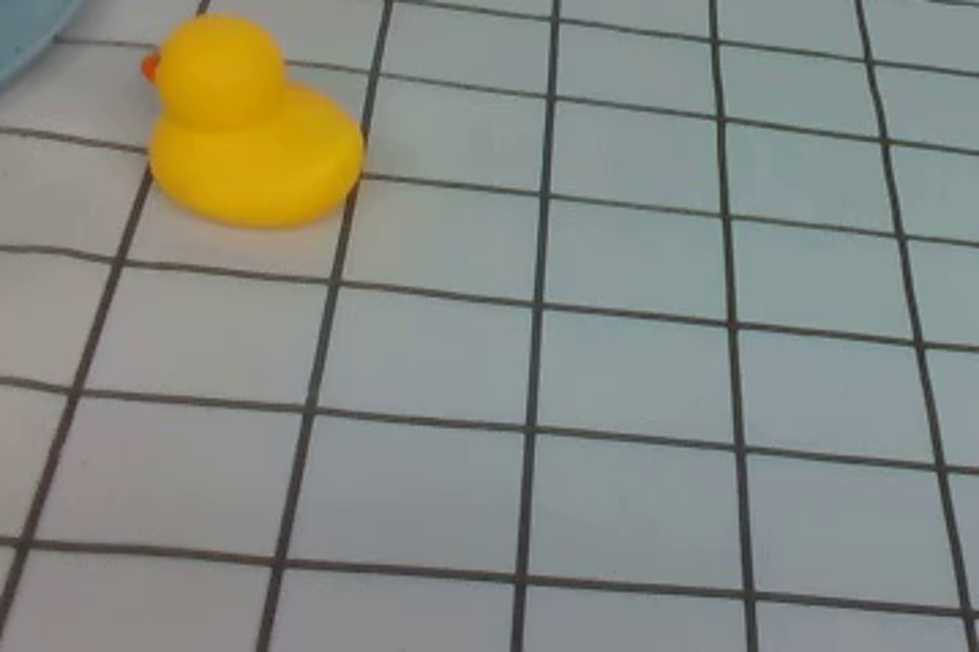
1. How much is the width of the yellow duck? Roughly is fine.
It measures about 49 millimetres.
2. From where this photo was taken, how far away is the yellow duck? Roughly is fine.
Maybe 359 millimetres.
